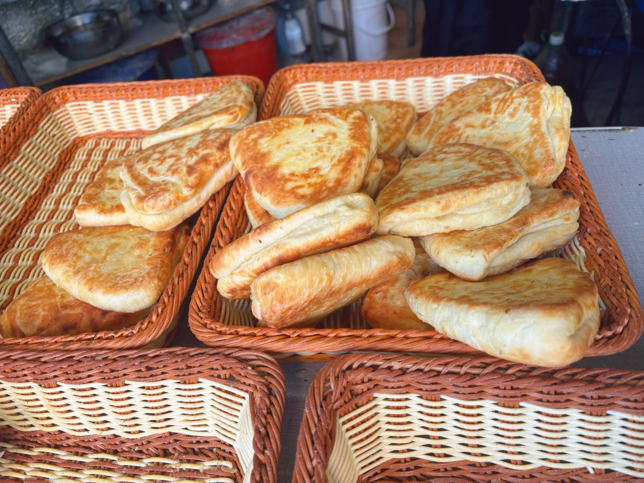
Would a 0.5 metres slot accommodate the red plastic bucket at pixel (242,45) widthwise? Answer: Yes.
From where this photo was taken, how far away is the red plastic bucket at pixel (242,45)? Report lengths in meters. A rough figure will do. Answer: ~2.0 metres.
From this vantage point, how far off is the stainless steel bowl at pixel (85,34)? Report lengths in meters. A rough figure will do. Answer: ~1.8 metres.
